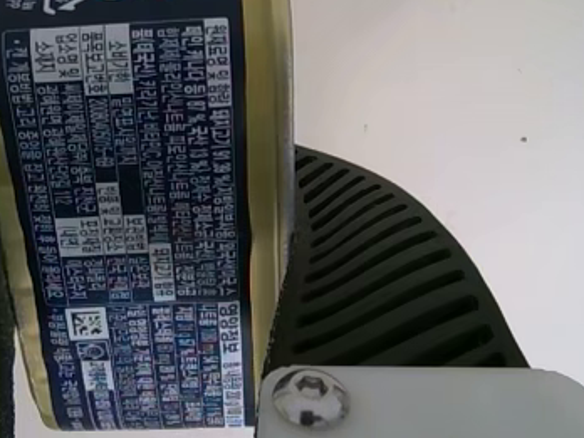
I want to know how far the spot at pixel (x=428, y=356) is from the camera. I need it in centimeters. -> I'd estimate 8.1 centimeters.
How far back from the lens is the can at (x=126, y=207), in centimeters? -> Looks like 9.7 centimeters.
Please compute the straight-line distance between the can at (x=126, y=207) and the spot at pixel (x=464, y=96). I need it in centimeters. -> It's about 13.8 centimeters.
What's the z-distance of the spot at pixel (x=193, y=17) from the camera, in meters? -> 0.087 meters, roughly.
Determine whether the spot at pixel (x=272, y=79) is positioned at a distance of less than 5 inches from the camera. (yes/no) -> yes
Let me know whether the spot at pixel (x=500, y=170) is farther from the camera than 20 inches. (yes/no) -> no
